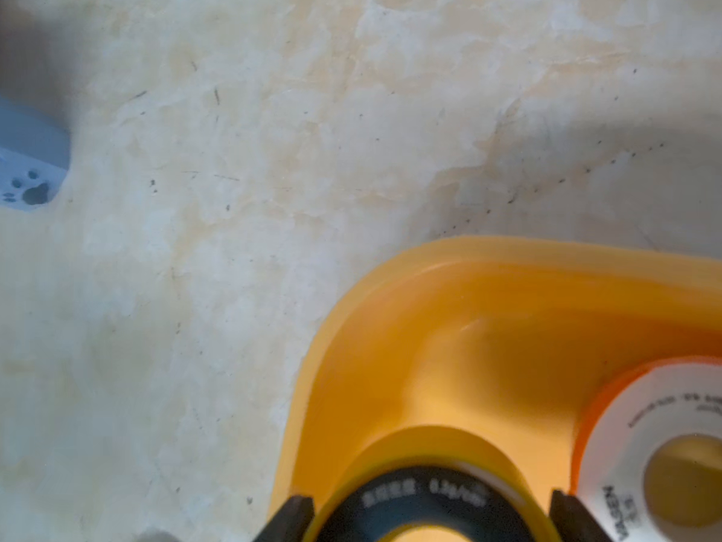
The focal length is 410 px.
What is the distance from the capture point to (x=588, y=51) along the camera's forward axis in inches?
6.16

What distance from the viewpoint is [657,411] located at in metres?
0.106

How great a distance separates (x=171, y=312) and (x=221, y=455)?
0.252 ft

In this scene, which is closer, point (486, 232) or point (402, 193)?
point (486, 232)

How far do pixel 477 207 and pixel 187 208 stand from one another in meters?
0.162

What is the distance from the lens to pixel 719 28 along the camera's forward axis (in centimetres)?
13.6

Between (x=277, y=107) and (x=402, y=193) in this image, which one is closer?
(x=402, y=193)

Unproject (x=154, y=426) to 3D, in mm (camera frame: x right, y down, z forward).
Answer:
(-106, 76, 226)

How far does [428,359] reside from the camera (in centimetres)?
15.4

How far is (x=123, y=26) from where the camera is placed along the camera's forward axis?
11.56 inches

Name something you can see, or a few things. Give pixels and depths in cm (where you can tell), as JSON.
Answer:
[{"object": "counter", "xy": [325, 92], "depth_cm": 21.2}, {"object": "storage box", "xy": [512, 261]}]

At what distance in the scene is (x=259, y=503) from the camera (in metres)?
0.191

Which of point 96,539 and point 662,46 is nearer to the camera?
point 662,46

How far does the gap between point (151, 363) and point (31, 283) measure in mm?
120

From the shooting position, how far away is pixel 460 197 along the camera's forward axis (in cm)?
17.1

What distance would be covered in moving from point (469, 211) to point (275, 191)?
101 millimetres

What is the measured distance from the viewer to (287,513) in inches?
3.36

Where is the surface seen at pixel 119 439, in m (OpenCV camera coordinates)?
(-0.129, 0.086, 0.236)
